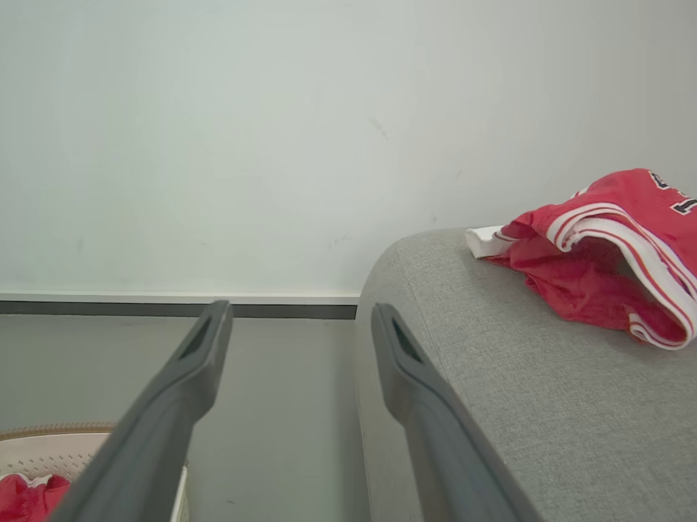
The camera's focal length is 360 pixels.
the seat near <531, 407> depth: 24.3 cm.
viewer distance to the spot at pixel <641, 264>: 24.2 cm.
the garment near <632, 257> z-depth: 24.1 cm.
